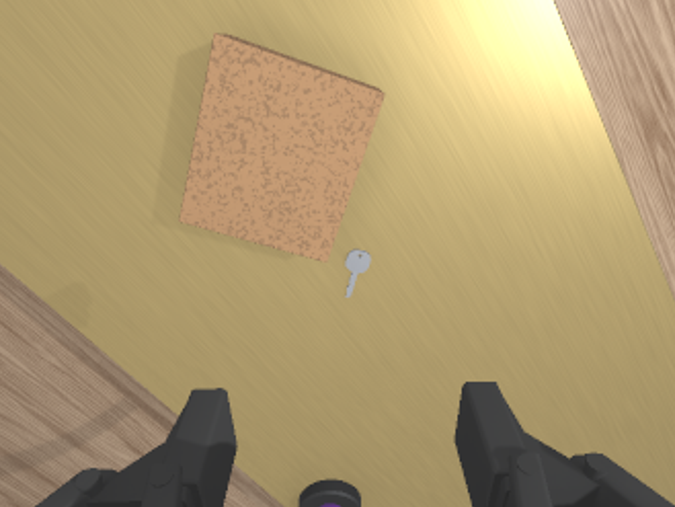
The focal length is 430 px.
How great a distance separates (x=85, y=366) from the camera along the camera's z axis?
166.9 cm

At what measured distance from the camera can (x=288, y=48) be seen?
375mm

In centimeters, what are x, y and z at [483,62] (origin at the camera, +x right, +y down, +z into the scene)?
(13.1, -17.2, 38.0)

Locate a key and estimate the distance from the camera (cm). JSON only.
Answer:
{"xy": [355, 267], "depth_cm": 46.6}

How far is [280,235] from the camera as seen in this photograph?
0.394 m

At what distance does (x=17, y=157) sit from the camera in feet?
1.364

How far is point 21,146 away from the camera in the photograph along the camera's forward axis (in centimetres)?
41.2

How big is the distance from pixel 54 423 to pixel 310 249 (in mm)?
1897

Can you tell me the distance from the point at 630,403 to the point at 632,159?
1071 mm

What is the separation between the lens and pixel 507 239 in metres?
0.456

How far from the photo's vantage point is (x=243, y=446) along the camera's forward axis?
1.922 feet

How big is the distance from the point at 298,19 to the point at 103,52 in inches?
6.69

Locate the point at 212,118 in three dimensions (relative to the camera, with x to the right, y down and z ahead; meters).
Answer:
(-0.099, -0.109, 0.348)

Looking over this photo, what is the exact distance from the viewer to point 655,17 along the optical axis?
3.792 feet

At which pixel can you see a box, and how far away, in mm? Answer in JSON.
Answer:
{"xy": [275, 148], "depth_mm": 359}
